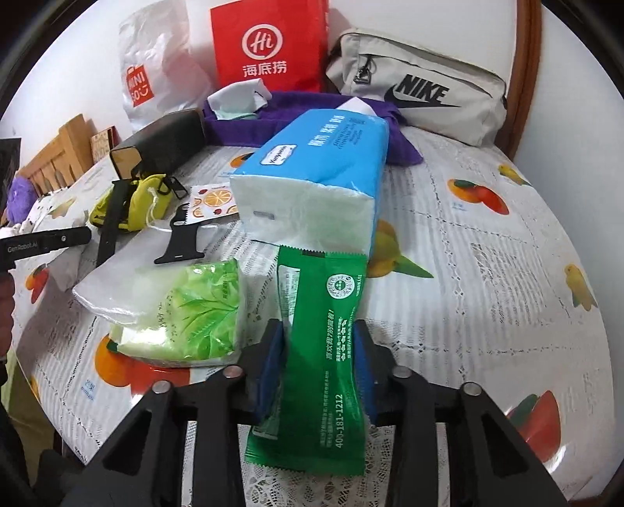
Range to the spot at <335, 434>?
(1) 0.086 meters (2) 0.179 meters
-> 1
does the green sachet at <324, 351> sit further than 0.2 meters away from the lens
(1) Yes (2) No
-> 2
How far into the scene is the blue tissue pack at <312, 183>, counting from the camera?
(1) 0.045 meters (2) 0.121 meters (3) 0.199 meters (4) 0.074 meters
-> 2
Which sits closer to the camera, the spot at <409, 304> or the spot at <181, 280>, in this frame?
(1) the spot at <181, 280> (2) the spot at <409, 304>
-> 1
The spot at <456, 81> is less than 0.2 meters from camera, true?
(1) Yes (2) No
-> 2
